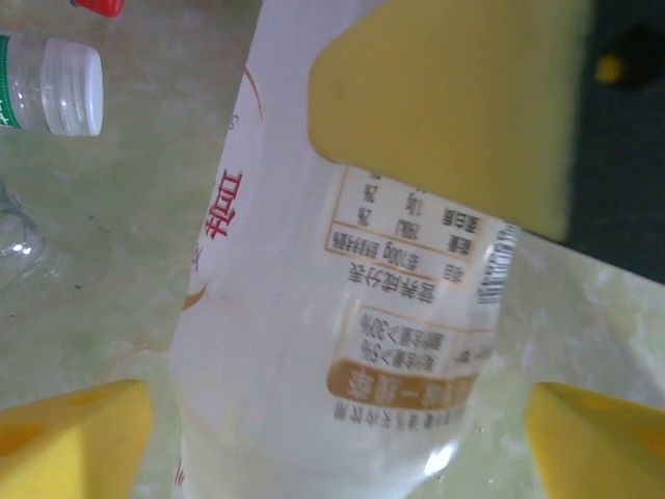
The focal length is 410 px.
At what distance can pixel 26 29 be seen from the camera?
0.693 ft

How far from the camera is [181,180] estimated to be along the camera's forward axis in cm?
22.6

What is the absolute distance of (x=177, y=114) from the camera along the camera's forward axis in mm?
233

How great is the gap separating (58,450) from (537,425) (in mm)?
89

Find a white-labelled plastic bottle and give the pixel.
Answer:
(281, 343)

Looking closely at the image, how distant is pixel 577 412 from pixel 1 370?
0.716ft

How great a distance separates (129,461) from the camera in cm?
9.3

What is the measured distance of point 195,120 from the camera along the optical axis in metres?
0.24

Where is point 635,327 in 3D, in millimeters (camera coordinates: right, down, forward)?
(263, 68, 350)

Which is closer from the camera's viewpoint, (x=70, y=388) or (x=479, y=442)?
(x=70, y=388)

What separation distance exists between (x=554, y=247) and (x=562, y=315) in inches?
2.15

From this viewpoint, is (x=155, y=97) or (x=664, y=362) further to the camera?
(x=664, y=362)

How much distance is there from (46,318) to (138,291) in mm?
41

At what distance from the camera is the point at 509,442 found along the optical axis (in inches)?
10.78

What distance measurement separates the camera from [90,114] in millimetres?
181

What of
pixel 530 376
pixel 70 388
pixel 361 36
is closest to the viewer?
pixel 361 36

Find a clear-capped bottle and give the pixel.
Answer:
(57, 88)

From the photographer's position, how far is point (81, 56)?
17.4cm

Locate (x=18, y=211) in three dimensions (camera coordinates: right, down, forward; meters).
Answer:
(-0.150, -0.018, 0.193)
